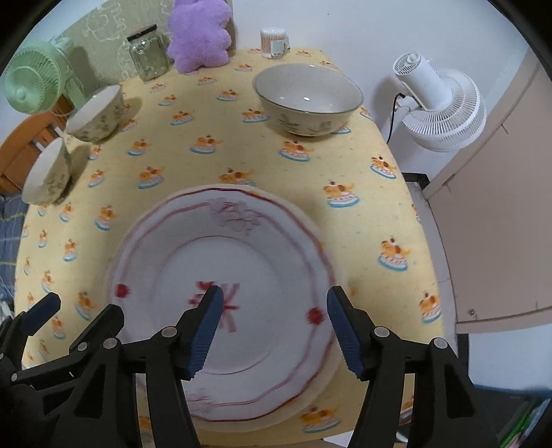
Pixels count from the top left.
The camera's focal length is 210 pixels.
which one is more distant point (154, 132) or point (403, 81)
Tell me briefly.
Point (403, 81), by depth.
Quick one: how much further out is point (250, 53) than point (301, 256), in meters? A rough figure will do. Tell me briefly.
Point (250, 53) sits 0.21 meters further back.
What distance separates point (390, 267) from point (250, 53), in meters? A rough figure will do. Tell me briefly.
Around 0.51 meters.
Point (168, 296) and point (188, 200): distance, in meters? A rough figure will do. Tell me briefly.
Close to 0.08 meters.
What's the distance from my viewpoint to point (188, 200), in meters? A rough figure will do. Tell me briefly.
Point (188, 200) sits about 0.16 meters away.
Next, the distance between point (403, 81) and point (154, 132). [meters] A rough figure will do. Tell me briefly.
That's roughly 0.54 meters.
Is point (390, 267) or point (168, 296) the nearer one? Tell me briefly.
That would be point (168, 296).
